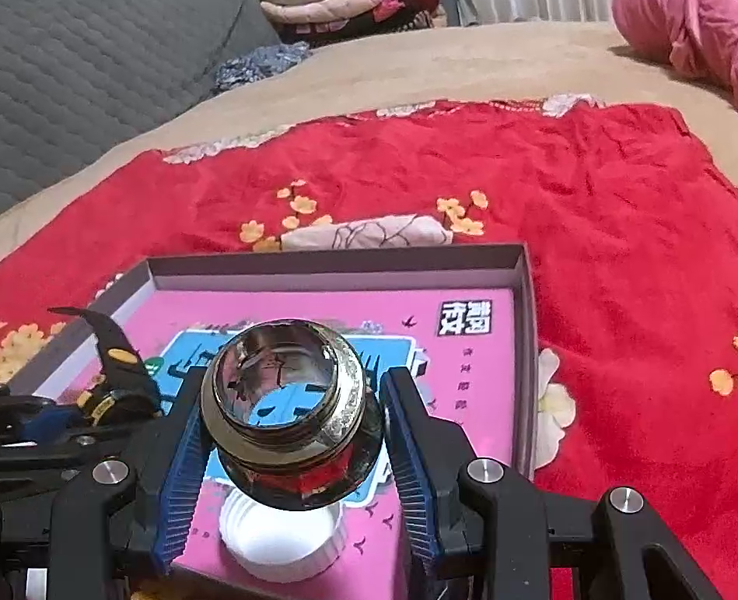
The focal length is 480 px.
1. Find how much deeper the spot at pixel <227, 173> is than the spot at pixel <257, 466> in this image. (in inches)
19.1 inches.
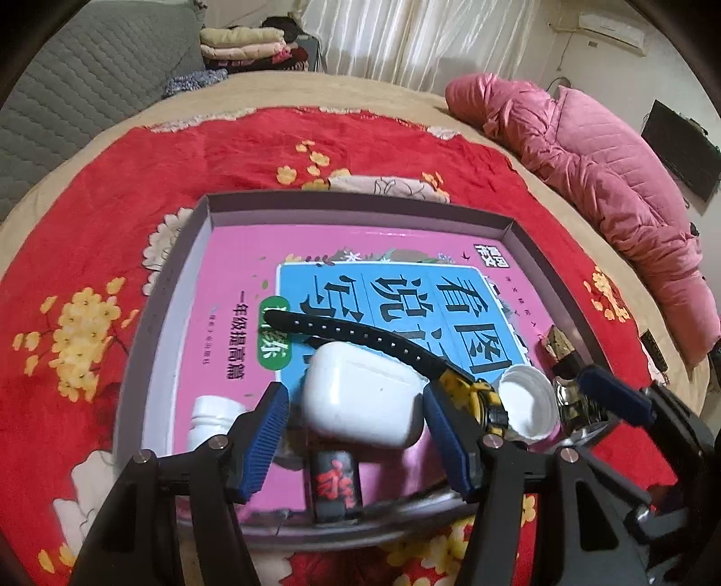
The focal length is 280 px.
2. Find how much deeper the spot at pixel <314, 83> is than the spot at pixel <381, 330> in this image. (in inches)
25.2 inches.
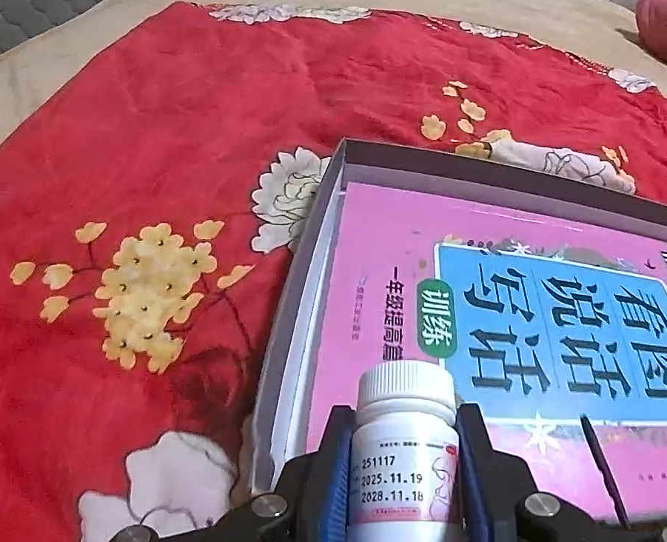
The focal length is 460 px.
3. Find how much deeper the spot at pixel <183, 431> is than the spot at pixel <258, 403> in this image. (in inches)
0.9 inches.
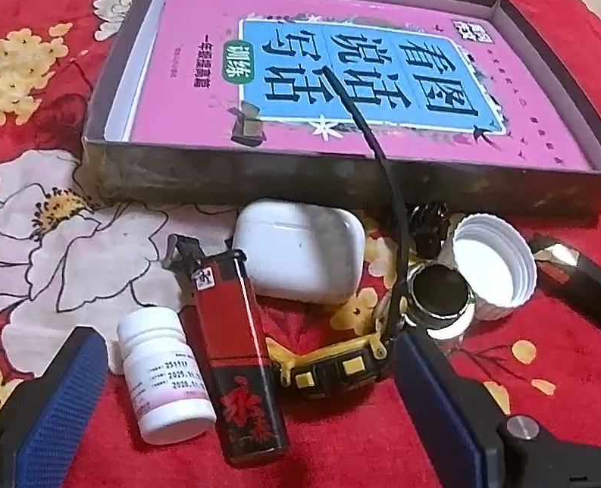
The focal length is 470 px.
4. Find how much deeper the spot at pixel <345, 236> is than the spot at pixel <381, 347> in this image. (in inches)
1.9 inches.
